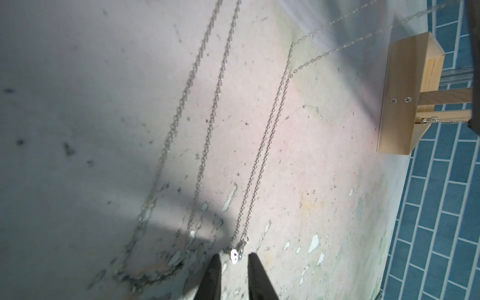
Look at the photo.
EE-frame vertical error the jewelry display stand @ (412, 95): 2.3 inches up
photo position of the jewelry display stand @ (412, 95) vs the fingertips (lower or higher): higher
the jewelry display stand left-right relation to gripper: right
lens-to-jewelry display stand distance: 9.2 inches
